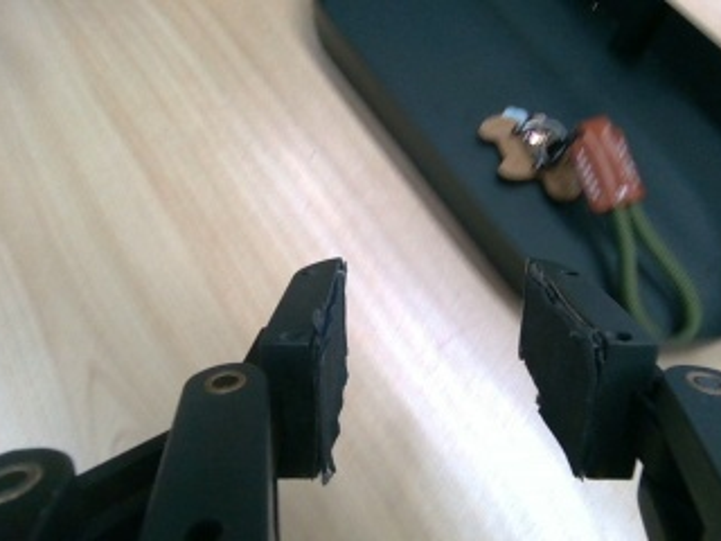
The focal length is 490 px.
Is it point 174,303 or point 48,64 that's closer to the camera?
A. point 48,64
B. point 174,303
B.
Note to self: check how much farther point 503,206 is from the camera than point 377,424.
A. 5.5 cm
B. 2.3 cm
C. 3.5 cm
C.
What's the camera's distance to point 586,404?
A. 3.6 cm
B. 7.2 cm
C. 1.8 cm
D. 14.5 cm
B.
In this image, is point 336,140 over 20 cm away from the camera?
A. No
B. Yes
B.
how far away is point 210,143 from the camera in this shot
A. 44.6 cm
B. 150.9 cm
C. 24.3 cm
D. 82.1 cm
C.
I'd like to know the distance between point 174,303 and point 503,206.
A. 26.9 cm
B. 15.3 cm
B.
